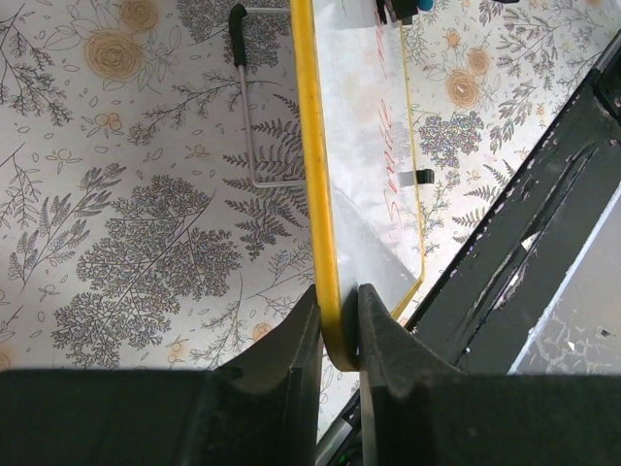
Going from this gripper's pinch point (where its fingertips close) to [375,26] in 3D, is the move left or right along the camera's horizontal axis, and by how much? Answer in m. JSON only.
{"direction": "right", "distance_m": 0.027}

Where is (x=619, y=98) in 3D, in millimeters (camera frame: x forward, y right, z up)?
(489, 388, 169)

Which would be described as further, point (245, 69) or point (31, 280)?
point (245, 69)

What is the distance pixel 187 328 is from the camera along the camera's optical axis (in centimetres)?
33.4

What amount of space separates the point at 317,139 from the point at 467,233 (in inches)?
13.22

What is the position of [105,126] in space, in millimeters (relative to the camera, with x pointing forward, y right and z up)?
(328, -153, 80)

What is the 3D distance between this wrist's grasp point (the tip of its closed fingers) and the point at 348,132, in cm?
5.9

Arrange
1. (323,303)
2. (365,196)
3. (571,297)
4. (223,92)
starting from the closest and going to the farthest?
(323,303), (365,196), (223,92), (571,297)

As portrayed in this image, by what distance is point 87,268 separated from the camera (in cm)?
31.7

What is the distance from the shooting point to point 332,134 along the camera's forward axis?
13.4 centimetres

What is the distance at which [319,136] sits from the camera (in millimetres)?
122

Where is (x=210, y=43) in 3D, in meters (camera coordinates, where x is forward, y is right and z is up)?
(0.355, -0.082, 0.158)

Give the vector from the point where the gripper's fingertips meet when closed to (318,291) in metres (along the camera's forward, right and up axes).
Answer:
(-0.029, -0.008, 0.004)

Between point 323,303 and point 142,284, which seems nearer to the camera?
point 323,303

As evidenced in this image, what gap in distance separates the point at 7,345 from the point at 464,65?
46.7 centimetres

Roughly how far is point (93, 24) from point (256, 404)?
1.224 ft

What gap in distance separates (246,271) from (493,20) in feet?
1.257

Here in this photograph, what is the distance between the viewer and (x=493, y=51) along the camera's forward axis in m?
0.444

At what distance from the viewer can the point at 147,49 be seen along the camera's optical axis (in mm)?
340

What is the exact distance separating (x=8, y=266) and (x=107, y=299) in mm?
66

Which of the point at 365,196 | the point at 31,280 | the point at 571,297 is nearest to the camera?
the point at 365,196

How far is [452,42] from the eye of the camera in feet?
1.407

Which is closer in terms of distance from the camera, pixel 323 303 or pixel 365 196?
pixel 323 303

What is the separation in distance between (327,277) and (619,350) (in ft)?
1.706

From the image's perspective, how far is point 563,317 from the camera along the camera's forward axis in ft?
1.459

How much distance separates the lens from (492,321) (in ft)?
1.364

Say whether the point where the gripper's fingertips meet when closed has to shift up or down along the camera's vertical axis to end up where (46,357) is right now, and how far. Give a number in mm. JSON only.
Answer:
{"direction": "down", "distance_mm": 66}
